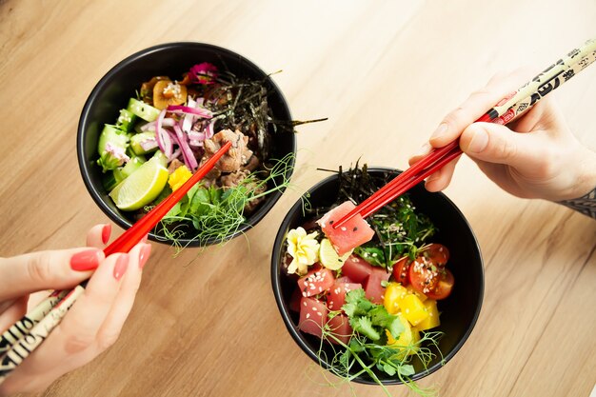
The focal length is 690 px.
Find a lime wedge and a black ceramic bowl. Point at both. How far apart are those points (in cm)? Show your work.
Lime wedge: pixel (140, 187), depth ≈ 48.7 cm
Black ceramic bowl: pixel (169, 67), depth ≈ 51.8 cm
Difference across the image ≈ 9.2 cm
Depth difference = 51.8 − 48.7 = 3.1 cm
Total distance = √(difference across the image² + depth difference²) = √(9.2² + 3.1²) = 9.7 cm
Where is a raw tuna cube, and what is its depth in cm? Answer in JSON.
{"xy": [347, 230], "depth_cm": 47.6}
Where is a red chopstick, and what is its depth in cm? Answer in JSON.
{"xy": [409, 176], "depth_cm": 46.6}
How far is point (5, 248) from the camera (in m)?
0.534
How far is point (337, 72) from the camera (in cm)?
56.5
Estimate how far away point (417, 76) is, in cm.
57.1
